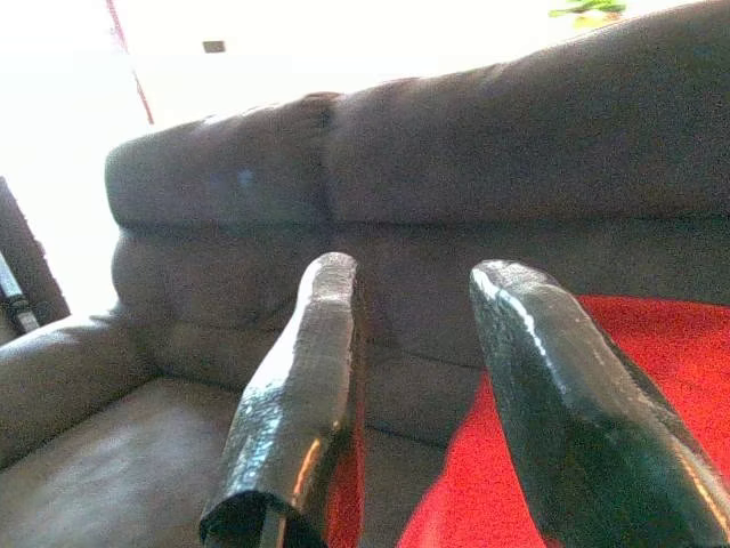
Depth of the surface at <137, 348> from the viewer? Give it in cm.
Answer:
Approx. 95.6 cm
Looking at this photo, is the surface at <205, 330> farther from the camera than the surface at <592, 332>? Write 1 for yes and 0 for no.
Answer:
1
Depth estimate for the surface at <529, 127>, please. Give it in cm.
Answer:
Approx. 52.1 cm
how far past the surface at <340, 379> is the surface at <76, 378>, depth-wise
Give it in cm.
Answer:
Approx. 81.7 cm
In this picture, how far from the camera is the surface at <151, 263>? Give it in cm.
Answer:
Approx. 93.7 cm
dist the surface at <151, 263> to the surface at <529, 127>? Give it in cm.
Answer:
Approx. 76.5 cm
